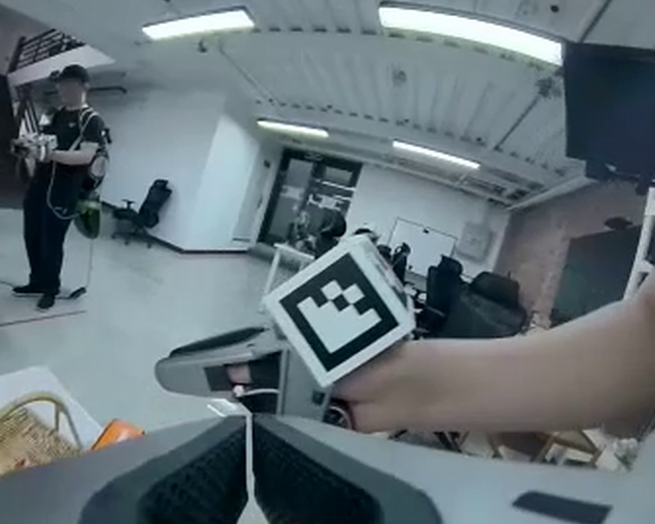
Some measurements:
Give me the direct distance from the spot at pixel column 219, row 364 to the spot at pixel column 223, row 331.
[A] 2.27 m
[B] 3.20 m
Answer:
A
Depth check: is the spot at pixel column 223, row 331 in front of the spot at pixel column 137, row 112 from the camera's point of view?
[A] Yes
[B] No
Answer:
A
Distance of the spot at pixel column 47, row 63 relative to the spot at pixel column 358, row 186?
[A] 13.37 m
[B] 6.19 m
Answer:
B
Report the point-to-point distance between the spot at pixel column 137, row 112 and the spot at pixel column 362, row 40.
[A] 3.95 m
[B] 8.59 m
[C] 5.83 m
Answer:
A
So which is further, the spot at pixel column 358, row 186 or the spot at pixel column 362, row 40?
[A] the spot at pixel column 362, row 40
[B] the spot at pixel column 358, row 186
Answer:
B
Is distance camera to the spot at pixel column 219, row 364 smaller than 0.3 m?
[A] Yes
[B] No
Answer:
A
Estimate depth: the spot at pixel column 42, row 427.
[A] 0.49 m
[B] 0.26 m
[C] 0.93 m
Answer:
B
